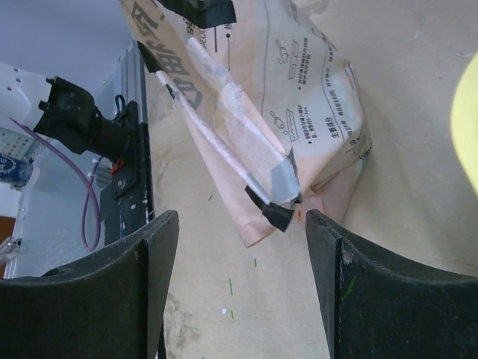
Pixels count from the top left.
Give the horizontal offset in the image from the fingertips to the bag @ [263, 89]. 0.013 meters to the right
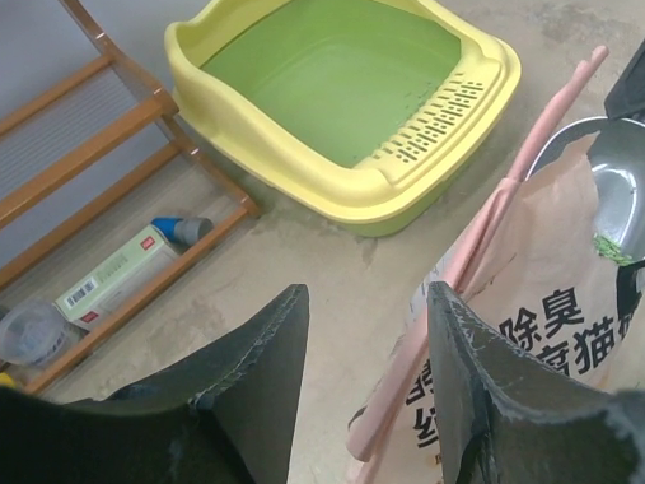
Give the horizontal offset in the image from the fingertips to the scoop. 0.152 meters to the right
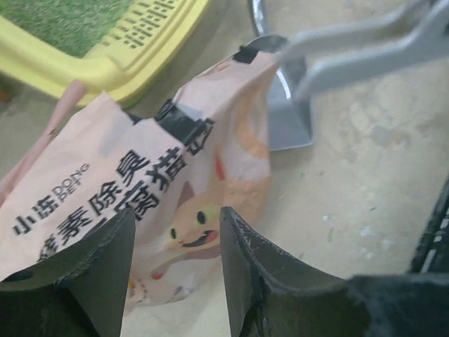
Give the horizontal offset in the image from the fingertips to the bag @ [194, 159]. 0.009 meters to the right
